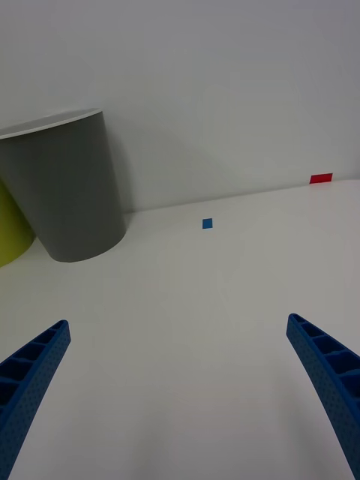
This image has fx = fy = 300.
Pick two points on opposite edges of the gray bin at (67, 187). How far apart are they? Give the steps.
Physical span: about 28.5 cm
Edges: (45, 117), (76, 261)
Apparent span = sqrt((76 - 45)^2 + (261 - 117)^2) = 147 px
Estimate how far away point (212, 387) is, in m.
0.279
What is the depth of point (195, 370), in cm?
29.8
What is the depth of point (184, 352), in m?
0.319
